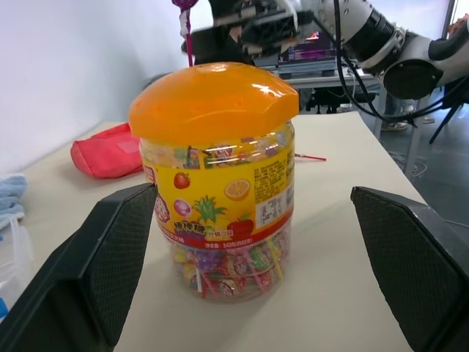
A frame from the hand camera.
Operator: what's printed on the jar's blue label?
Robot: the label is actually yellow and red, not blue, and it has pictures of fruit on it.
Operator: Please work out how wide the jar seen at (220, 184) is. Use inches. Number only.
Robot: 4.2
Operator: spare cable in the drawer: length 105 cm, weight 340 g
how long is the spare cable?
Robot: the spare cable is 105 cm long.
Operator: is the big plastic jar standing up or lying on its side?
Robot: it's standing upright on the table.
Operator: how long is the jar seen at (220, 184)
Use inches. Number only.
Robot: 7.3
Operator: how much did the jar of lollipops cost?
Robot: can't tell from the photo
